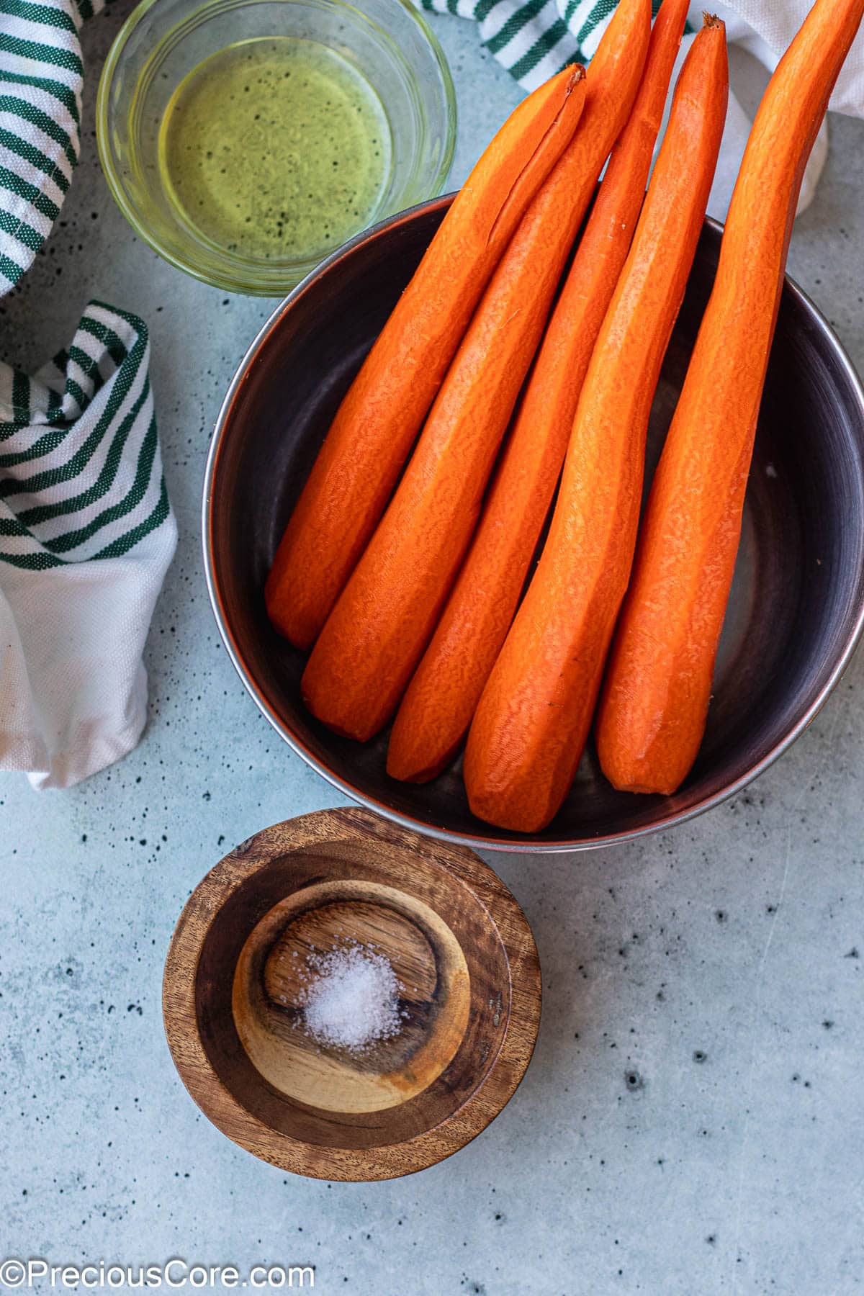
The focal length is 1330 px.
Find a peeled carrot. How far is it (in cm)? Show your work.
Location: (595, 484)
Edges: (504, 827), (718, 24)
Span in pixels = sqrt((718 - 504)^2 + (827 - 24)^2) = 831 px
True span ≈ 19.9 cm
Distance = focal length * true span / span in pixels = 1330 * 19.9 / 831 = 31.8 cm
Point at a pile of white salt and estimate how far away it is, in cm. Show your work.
Location: (350, 998)
Edges: (341, 946), (361, 1051)
Span in pixels = sqrt((361 - 341)^2 + (1051 - 946)^2) = 107 px
True span ≈ 2.9 cm
Distance = focal length * true span / span in pixels = 1330 * 2.9 / 107 = 36.0 cm
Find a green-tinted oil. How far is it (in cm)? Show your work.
Location: (276, 148)
Edges: (162, 122), (385, 176)
Span in pixels = sqrt((385 - 162)^2 + (176 - 122)^2) = 229 px
True span ≈ 6.4 cm
Distance = focal length * true span / span in pixels = 1330 * 6.4 / 229 = 37.2 cm
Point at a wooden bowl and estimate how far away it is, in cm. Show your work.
Location: (426, 959)
Edges: (165, 967), (538, 1024)
Span in pixels = sqrt((538 - 165)^2 + (1024 - 967)^2) = 377 px
True span ≈ 10.0 cm
Distance = focal length * true span / span in pixels = 1330 * 10.0 / 377 = 35.3 cm
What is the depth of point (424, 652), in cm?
34.2
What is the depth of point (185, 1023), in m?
0.343
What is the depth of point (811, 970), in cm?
37.6
